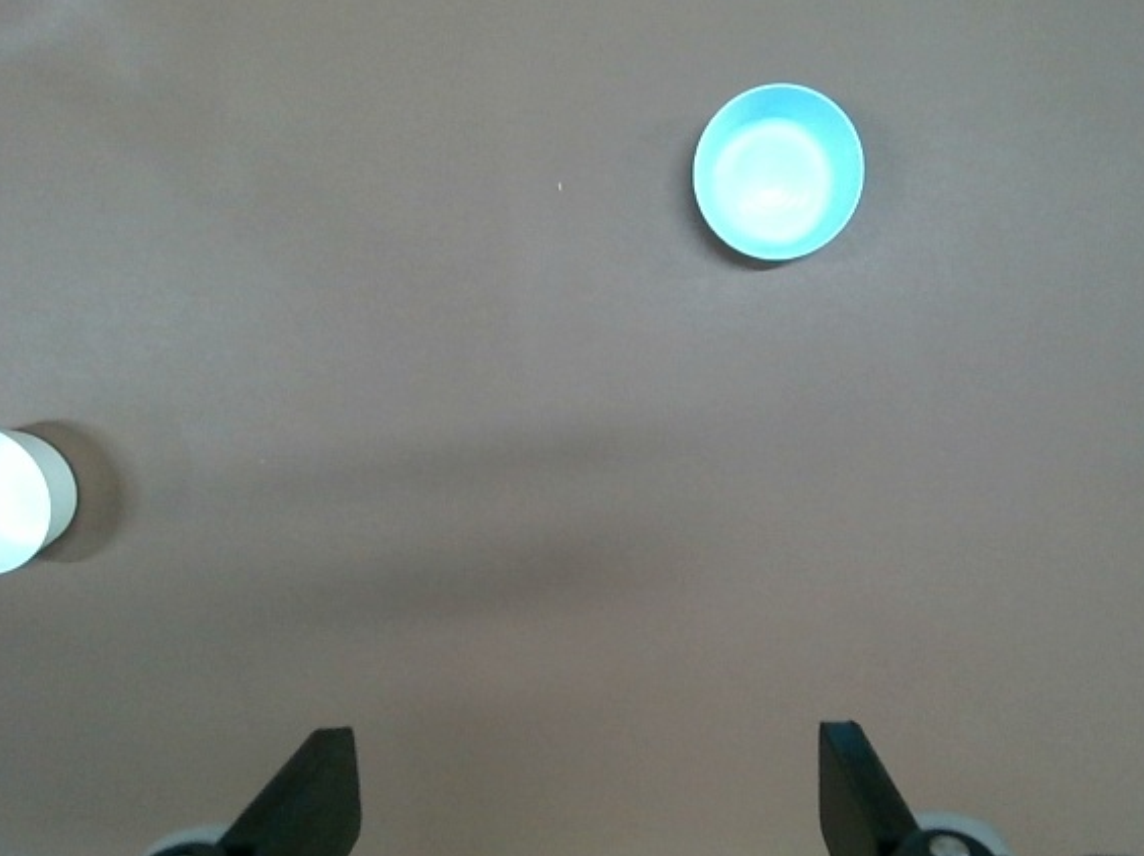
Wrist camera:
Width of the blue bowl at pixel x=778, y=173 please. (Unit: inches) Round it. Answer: Something like 5 in.
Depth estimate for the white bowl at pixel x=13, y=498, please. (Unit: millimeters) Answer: 594 mm from the camera.
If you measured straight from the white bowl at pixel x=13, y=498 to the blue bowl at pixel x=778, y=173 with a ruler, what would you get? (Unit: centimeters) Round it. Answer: ~63 cm
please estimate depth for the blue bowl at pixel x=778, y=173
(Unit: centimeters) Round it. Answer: Depth: 59 cm.
